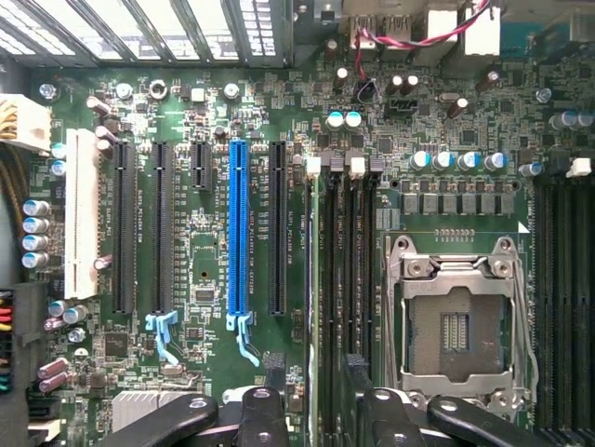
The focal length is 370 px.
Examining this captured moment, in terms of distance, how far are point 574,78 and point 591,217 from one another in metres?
0.078

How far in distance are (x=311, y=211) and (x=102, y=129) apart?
0.117 meters

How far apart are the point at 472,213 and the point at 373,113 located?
0.077 meters

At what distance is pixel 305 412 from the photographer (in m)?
0.198

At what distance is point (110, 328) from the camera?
0.199 meters

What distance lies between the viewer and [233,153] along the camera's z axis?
192mm

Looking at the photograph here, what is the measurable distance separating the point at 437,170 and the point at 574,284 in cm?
9.8

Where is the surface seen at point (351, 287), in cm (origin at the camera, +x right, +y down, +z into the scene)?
(3.0, 3.2, 19.7)

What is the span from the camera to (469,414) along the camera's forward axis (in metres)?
0.088

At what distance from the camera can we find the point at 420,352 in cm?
19.7

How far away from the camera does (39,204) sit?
0.193m

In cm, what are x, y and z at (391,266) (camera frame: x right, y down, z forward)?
(5.1, 2.1, 19.8)

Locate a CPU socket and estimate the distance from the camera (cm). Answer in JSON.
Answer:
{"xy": [456, 326], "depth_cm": 19.8}

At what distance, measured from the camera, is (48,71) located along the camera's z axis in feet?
0.656

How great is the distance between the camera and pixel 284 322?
20.0 cm
